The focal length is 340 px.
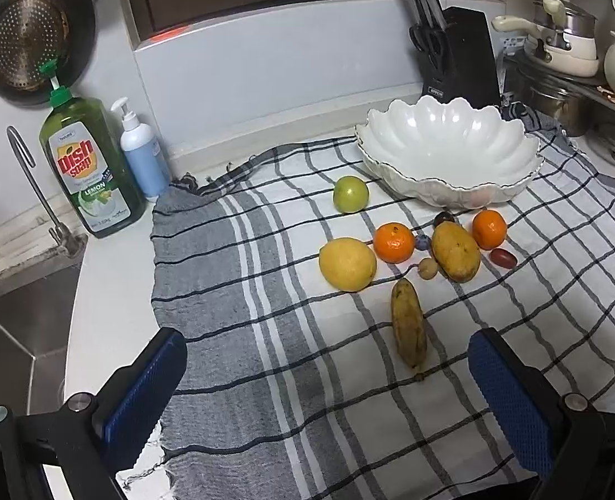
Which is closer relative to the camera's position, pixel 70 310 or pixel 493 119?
pixel 70 310

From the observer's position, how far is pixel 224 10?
472 millimetres

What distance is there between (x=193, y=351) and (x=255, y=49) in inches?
18.59

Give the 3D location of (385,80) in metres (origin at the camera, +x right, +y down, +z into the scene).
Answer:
(0.154, -0.338, 0.612)

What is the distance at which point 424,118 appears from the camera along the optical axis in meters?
0.547

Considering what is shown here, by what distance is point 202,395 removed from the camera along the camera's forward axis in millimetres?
301

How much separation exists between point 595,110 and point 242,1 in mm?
749

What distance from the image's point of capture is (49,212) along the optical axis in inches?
17.92

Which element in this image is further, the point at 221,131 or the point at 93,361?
the point at 221,131

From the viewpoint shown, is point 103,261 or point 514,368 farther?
point 103,261

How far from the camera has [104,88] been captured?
17.67 inches

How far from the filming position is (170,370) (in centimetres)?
9.8

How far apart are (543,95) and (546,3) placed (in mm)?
222

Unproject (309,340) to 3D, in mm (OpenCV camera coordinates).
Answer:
(2, 90, 332)

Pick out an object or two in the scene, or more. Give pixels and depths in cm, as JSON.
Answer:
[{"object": "dish soap bottle", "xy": [84, 167], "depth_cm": 41.8}, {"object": "knife block", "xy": [459, 55], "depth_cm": 48.0}, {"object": "yellow lemon", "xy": [347, 263], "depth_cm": 33.6}, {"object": "empty white scalloped bowl", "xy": [445, 149], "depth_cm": 52.9}, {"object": "mango", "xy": [455, 252], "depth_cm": 34.2}, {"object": "checked cloth", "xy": [309, 389], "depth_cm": 29.5}]

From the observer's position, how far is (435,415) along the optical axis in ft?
0.839

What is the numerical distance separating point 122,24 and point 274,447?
597 mm

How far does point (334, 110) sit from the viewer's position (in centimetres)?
60.9
